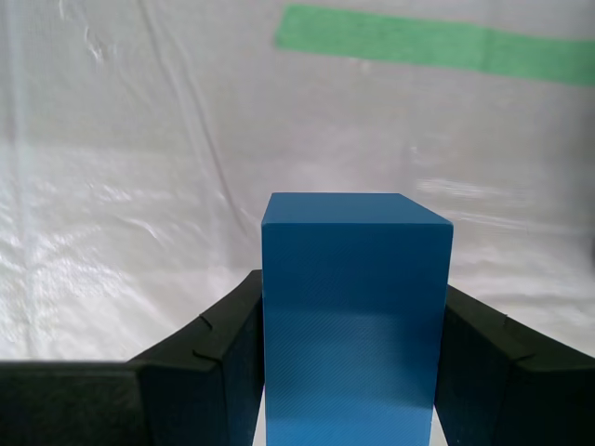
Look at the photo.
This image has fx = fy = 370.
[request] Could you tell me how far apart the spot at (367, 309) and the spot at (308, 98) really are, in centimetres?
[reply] about 11.3 centimetres
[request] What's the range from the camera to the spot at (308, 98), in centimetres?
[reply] about 16.4 centimetres
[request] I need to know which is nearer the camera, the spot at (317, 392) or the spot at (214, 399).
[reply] the spot at (214, 399)
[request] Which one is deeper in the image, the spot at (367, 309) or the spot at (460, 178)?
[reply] the spot at (460, 178)
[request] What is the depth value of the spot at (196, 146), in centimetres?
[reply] about 16.5 centimetres
